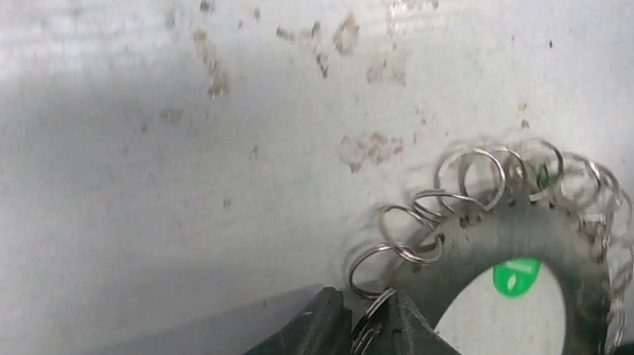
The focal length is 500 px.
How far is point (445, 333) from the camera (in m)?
0.18
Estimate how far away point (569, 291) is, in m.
0.21
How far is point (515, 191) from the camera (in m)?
0.19
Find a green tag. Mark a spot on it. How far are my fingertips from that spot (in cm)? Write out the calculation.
Where the fingertips would meet: at (365, 299), depth: about 14.9 cm
Green tag: at (516, 273), depth: about 19.6 cm
Ahead = object depth - fingertip depth = 19.6 - 14.9 = 4.7 cm
Right of the fingertips: about 5.7 cm
Down from the fingertips: about -0.5 cm
Total distance = sqrt(ahead^2 + right^2 + down^2) = sqrt(4.7^2 + 5.7^2 + (-0.5)^2) = 7.4 cm
